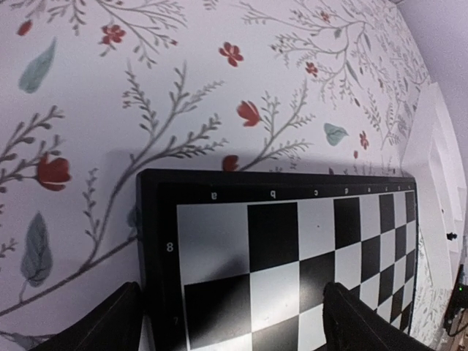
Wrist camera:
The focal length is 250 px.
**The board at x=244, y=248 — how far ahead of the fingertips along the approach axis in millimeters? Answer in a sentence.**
The forward offset of the board from the gripper's fingertips along the approach axis is 23mm.

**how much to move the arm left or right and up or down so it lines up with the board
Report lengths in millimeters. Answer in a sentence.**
Aligning the claw with the board in the gripper's own frame takes 5mm to the right and 7mm up.

